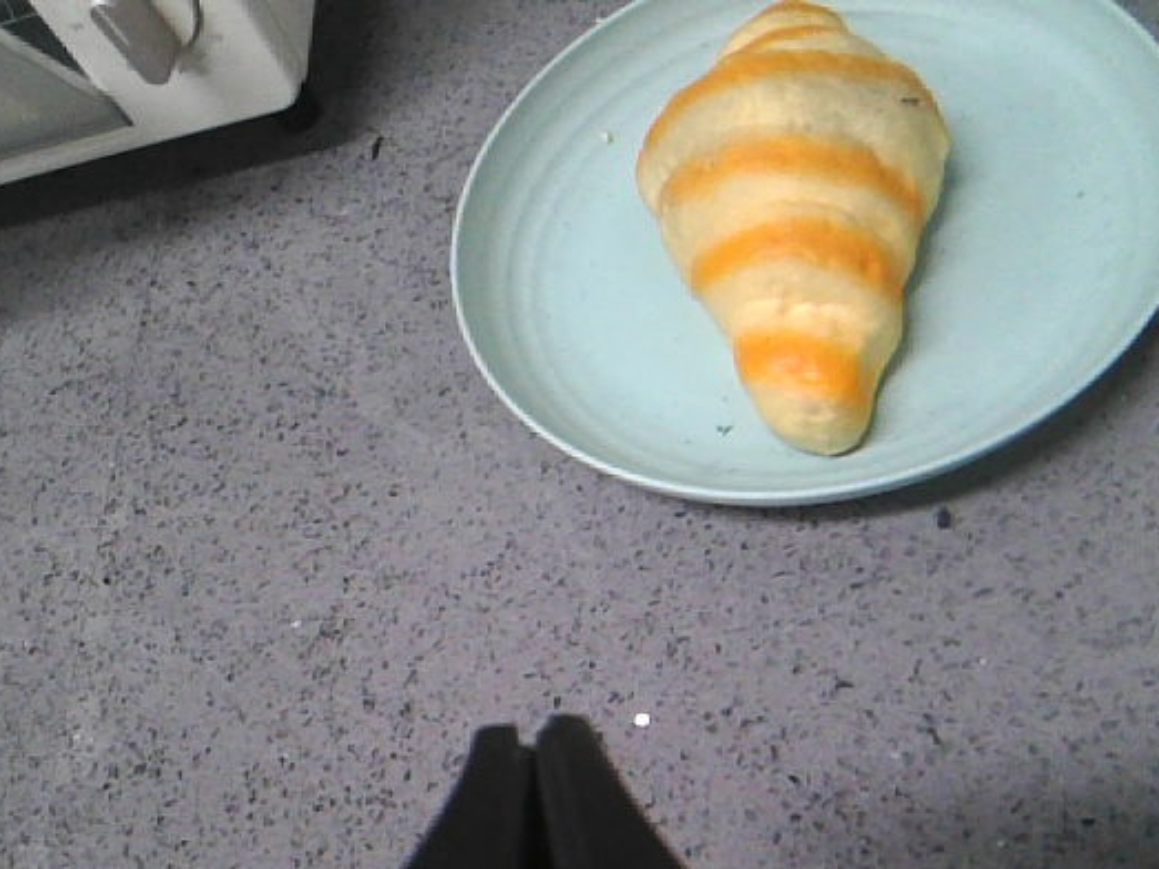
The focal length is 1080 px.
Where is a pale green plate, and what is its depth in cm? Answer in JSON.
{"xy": [581, 287], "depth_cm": 33.9}
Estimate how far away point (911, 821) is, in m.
0.239
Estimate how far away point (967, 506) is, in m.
0.270
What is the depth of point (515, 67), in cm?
40.4
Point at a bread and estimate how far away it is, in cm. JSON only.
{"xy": [798, 209], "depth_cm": 27.6}
